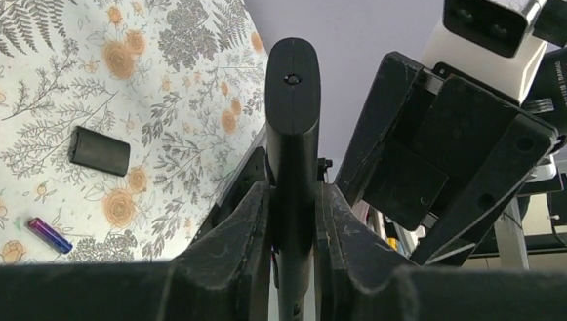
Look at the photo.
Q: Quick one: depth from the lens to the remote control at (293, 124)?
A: About 10.3 centimetres
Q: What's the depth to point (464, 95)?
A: About 21.6 centimetres
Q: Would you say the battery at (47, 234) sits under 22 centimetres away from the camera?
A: No
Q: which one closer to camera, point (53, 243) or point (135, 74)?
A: Point (53, 243)
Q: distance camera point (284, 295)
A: About 16.4 centimetres
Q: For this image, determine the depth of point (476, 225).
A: About 22.3 centimetres
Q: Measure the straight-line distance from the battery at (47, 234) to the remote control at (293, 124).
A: About 35.7 centimetres
